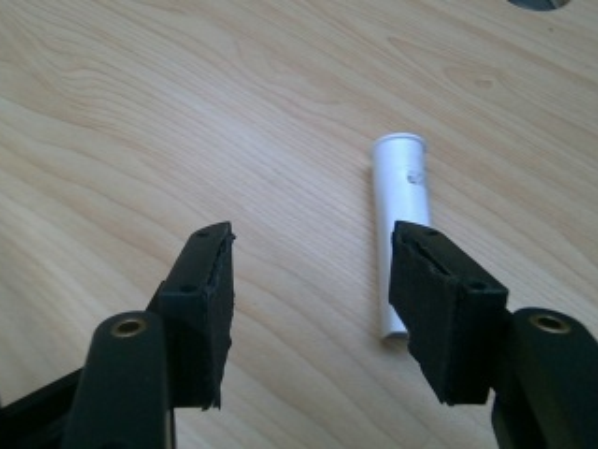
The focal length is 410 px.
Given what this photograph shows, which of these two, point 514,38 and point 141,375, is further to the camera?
point 514,38

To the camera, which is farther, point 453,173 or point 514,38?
point 514,38

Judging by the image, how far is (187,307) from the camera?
70mm

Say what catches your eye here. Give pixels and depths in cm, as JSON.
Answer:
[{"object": "tube", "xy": [400, 201], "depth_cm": 17.4}]

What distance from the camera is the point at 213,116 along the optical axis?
219 millimetres

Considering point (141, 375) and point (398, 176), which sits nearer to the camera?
point (141, 375)

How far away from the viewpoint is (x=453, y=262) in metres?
0.079

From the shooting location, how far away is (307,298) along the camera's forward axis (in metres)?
0.178

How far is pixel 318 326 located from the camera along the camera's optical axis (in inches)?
6.79

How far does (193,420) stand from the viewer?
0.155m

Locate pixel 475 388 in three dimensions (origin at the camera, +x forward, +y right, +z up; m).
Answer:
(0.076, 0.032, -0.030)

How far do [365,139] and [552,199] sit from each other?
9.5 centimetres

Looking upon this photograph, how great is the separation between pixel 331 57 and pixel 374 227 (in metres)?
0.112

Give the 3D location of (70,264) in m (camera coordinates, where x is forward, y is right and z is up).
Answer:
(0.180, -0.105, -0.018)

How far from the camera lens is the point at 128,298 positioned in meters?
0.174

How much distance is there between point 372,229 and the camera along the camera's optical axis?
0.633 ft

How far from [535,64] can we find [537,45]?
0.017 meters

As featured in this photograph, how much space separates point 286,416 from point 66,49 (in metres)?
0.242
